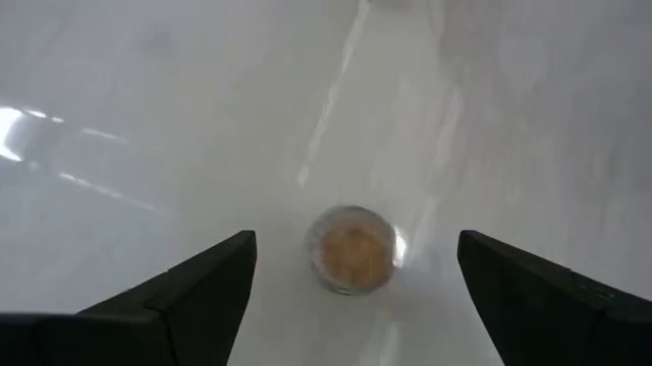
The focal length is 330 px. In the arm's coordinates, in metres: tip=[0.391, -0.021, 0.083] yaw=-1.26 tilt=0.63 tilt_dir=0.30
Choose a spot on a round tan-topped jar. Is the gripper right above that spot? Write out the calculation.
Round tan-topped jar: pixel (350, 250)
Spot straight below the gripper: (352, 251)
Gap right in the picture ≈ -0.001 m
Gap up in the picture ≈ 0.000 m
Picture right, in the arm's axes = (cos(yaw), sin(yaw)) = (cos(-1.26), sin(-1.26)) = (0.306, -0.952)
Picture up, in the arm's axes = (-sin(yaw), cos(yaw)) = (0.952, 0.306)
Move = gap right · picture right + gap up · picture up = -0.001 · (0.306, -0.952) + 0.000 · (0.952, 0.306) = (0.000, 0.001) m
New position = tip + move = (0.391, -0.021) + (0.000, 0.001) = (0.391, -0.020) m
Distance to move = √(0.000² + 0.001²) = 0.001 m
Lined up (within 0.02 m)? 0.001 < 0.02, so yes
